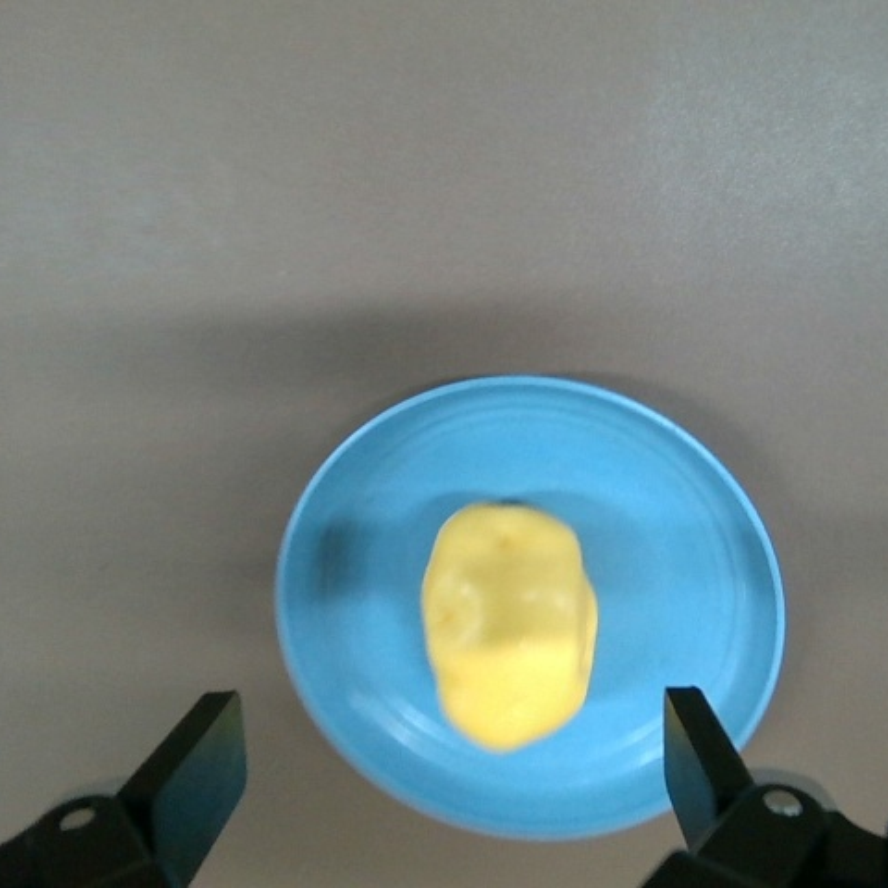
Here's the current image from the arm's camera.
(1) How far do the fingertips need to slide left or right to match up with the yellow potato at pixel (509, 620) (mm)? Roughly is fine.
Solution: 14 millimetres to the right
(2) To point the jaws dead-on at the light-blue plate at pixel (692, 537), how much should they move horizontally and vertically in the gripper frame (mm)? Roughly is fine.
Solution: 84 millimetres to the right; 13 millimetres up
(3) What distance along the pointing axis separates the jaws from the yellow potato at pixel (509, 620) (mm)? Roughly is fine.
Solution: Roughly 73 millimetres
